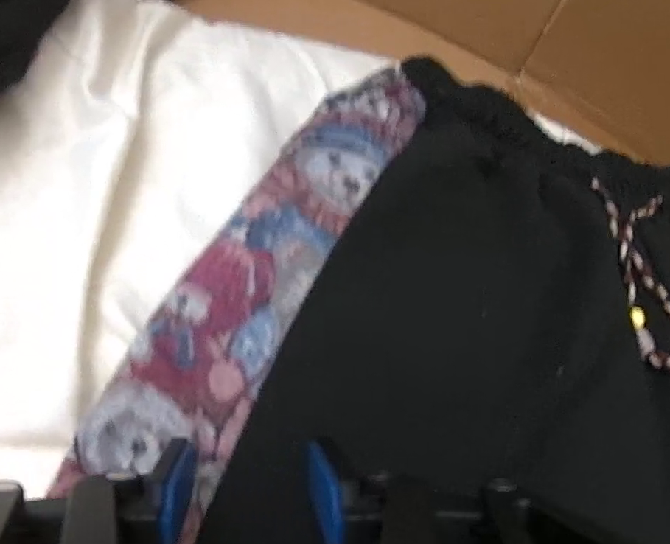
Give an estimate of the distance between the surface at (106,539) and the white sheet at (18,259). (Unit: cm) -> 12.0 cm
Give an estimate of the distance between the surface at (256,12) and the surface at (598,479). (Unit: cm) -> 32.4 cm
Give an estimate of the distance between the surface at (606,121) and the surface at (424,378). (Unit: cm) -> 35.8 cm
Give an estimate of the distance between the surface at (604,67) and the surface at (531,464). (Unit: cm) -> 34.5 cm
What distance separates the white sheet at (18,259) from the camera? (Unit: cm) -> 15.6 cm
